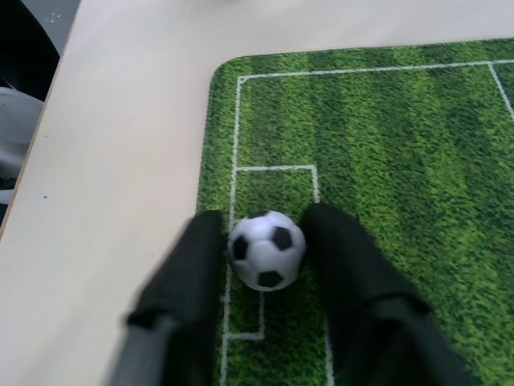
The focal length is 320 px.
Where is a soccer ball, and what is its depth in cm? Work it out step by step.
Location: (267, 248)
Edges: (258, 214), (276, 289)
Apparent span = √((276 - 258)² + (289 - 214)²) = 77 px
Actual span ≈ 2.0 cm
Distance = focal length × actual span / apparent span = 320 × 2.0 / 77 = 8.3 cm
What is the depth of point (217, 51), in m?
0.15
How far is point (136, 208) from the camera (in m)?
0.12
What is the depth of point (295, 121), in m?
0.12
